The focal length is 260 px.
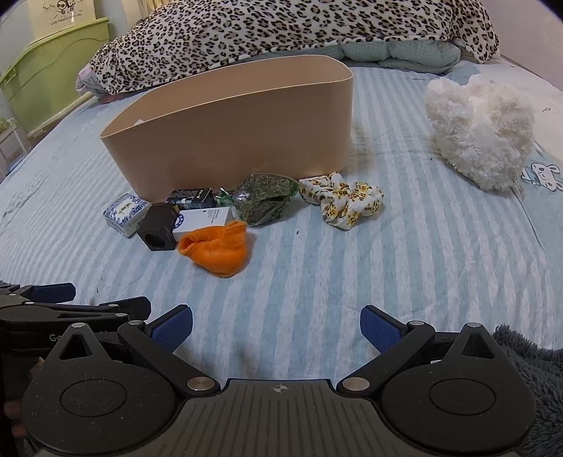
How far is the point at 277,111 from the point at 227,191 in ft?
0.351

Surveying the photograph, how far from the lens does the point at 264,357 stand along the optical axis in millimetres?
189

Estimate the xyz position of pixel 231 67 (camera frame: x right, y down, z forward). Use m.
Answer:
(-0.076, -0.281, 0.337)

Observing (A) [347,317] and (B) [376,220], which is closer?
(A) [347,317]

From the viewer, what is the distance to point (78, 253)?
274 mm

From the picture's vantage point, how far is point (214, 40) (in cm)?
59.4

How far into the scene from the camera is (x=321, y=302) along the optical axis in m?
0.208

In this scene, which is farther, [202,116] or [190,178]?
[190,178]

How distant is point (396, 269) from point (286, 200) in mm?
120

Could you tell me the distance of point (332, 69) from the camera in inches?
11.60

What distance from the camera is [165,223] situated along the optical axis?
0.805 ft

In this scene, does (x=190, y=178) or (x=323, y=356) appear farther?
(x=190, y=178)

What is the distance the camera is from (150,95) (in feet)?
1.096

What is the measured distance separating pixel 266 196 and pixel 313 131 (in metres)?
0.081

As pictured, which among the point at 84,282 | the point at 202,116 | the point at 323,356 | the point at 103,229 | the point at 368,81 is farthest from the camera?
the point at 368,81

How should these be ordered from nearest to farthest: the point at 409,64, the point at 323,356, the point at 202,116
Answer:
the point at 323,356
the point at 202,116
the point at 409,64

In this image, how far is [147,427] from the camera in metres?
0.039

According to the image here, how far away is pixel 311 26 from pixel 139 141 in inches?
24.75

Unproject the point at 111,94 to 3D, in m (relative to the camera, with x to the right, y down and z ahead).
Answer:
(-0.685, -0.621, 0.769)

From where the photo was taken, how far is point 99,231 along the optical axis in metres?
0.293

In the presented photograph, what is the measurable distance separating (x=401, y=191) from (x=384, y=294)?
131 mm

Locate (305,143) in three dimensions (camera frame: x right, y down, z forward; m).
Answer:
(0.026, -0.104, 0.250)

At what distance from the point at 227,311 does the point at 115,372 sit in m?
0.161
